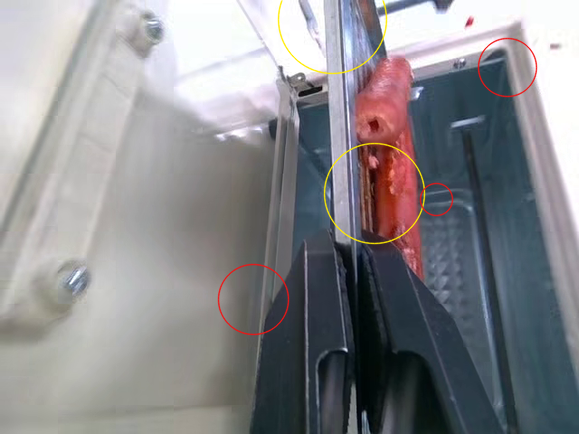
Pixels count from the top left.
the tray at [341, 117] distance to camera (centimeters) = 9.7
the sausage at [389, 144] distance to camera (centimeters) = 11.6
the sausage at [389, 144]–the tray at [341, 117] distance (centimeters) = 2.7
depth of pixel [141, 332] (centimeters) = 17.7
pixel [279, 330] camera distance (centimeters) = 6.2
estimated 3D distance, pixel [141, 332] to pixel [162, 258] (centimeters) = 4.1
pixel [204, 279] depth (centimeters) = 22.7
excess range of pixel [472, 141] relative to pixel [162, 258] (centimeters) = 8.9
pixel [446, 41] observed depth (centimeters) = 22.1
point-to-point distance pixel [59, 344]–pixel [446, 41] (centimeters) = 26.1
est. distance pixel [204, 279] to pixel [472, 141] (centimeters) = 23.5
